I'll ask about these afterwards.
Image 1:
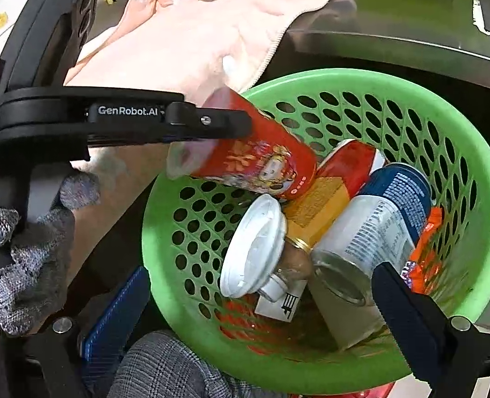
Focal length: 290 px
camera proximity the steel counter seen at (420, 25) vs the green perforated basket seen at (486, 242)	green perforated basket
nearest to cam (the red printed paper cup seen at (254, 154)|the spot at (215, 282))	red printed paper cup seen at (254, 154)
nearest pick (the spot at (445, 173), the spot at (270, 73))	spot at (445, 173)
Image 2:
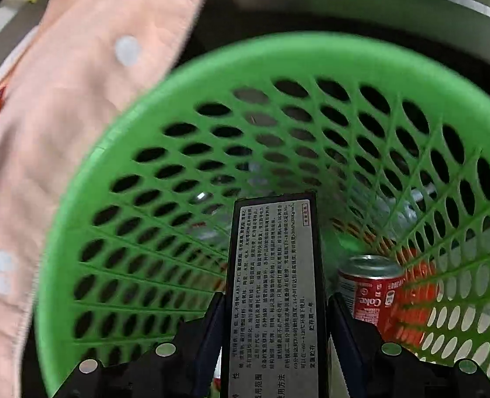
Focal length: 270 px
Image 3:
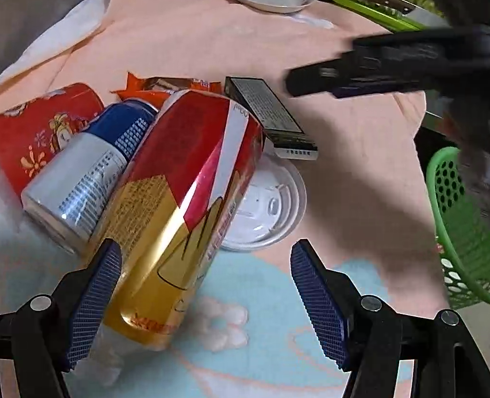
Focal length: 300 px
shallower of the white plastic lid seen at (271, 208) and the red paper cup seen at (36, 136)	red paper cup
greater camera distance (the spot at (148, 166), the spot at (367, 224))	spot at (367, 224)
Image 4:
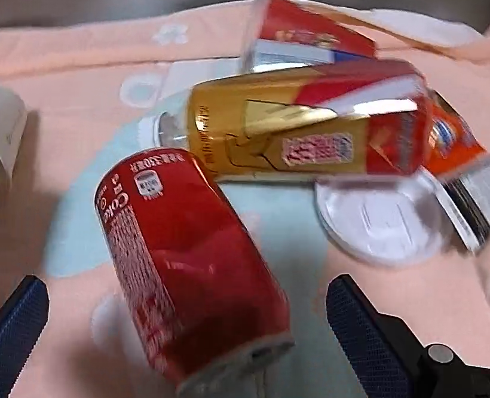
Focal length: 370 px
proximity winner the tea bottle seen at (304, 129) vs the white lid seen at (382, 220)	tea bottle
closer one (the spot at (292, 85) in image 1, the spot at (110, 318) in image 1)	spot at (110, 318) in image 1
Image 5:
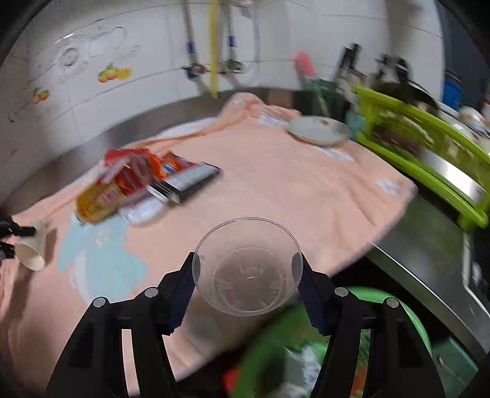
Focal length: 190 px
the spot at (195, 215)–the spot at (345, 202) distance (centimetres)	23.0
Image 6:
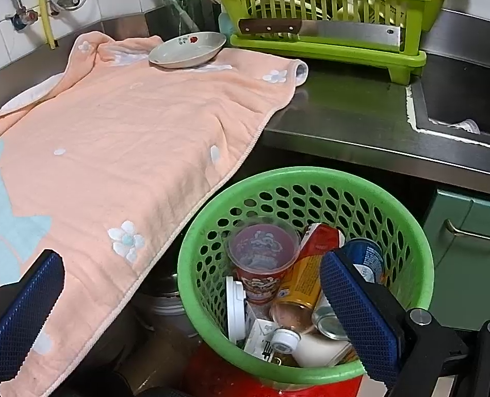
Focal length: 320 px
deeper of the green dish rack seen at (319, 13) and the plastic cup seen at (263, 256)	green dish rack
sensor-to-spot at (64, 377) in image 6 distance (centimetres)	22.7
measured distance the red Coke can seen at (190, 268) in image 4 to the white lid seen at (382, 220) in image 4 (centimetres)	14.0
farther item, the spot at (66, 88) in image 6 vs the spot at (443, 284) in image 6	spot at (66, 88) in image 6
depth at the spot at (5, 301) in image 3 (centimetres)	15.4
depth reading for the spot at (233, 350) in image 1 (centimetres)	13.8
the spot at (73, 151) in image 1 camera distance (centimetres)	12.2
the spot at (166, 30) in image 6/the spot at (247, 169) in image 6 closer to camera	spot at (247, 169) in image 6
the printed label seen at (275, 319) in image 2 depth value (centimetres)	9.9
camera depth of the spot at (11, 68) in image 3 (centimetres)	22.5
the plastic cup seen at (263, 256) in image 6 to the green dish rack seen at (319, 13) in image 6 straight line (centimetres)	42.3
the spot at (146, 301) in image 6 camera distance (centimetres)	74.3
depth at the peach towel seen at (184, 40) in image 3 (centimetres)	35.3
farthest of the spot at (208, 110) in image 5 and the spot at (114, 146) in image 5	spot at (208, 110) in image 5
